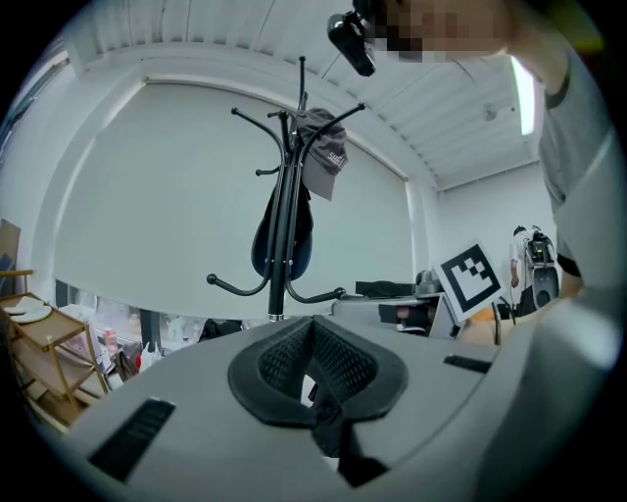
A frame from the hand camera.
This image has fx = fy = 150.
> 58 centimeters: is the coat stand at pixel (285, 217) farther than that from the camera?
no
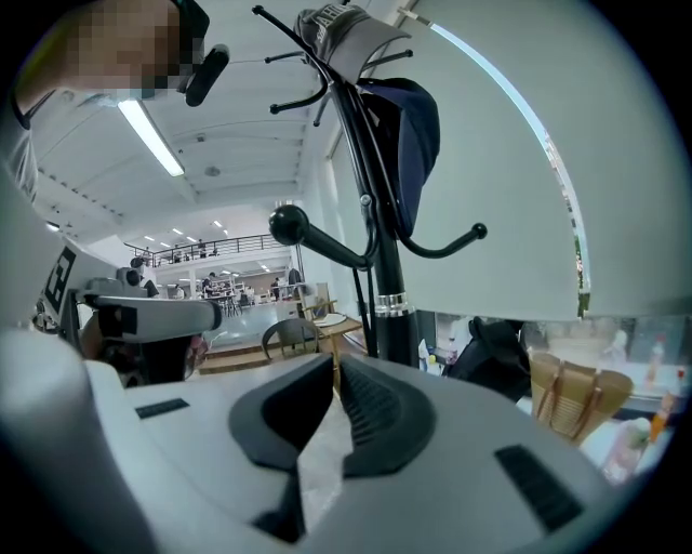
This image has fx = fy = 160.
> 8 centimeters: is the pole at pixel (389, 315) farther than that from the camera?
yes
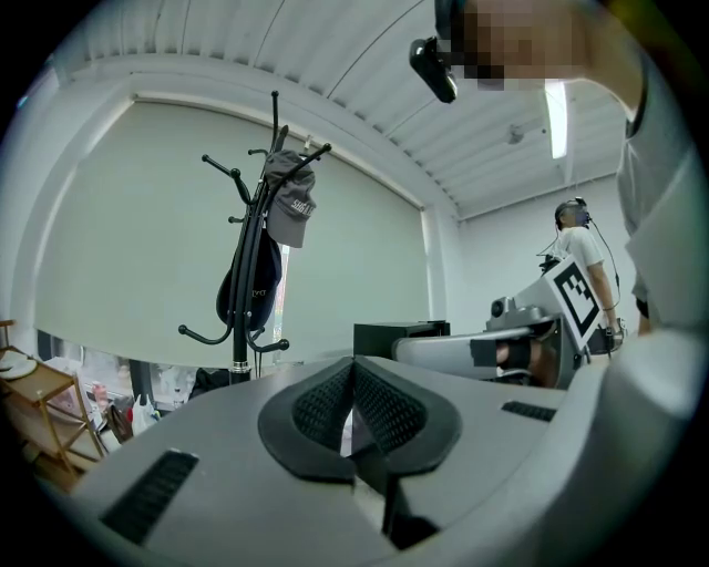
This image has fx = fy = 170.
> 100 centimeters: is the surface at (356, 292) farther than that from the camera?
yes
